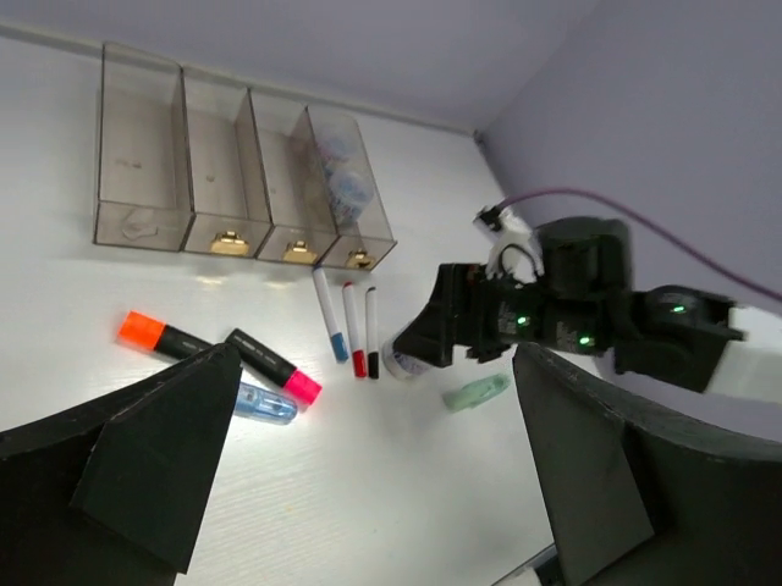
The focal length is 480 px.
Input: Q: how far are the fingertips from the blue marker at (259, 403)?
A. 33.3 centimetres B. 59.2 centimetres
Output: A
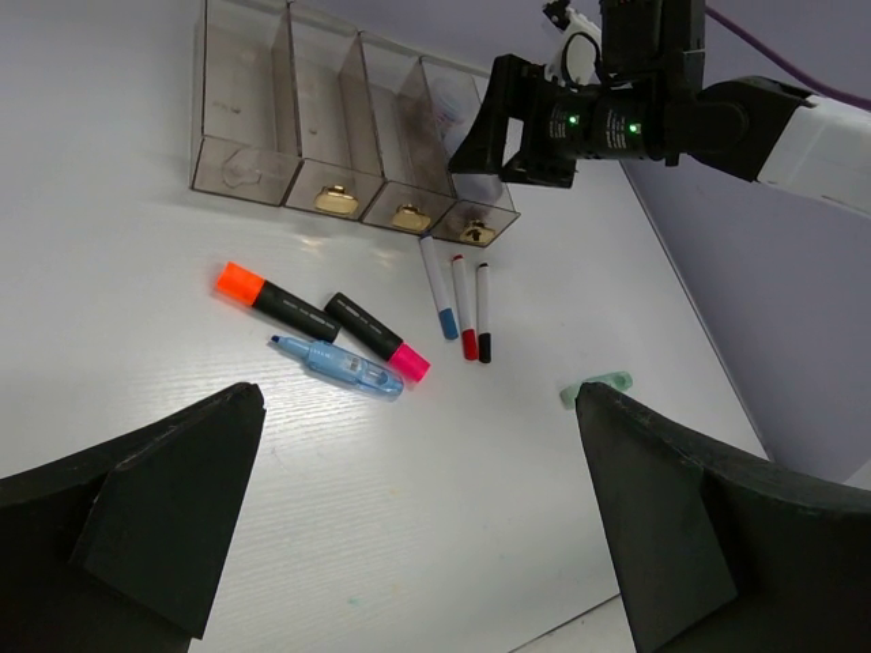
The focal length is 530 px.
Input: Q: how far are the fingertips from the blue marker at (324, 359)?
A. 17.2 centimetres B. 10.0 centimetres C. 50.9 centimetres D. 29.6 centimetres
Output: D
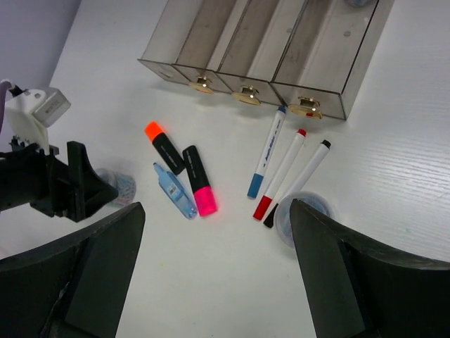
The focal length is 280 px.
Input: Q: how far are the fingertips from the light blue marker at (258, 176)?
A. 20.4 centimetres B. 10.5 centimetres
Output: A
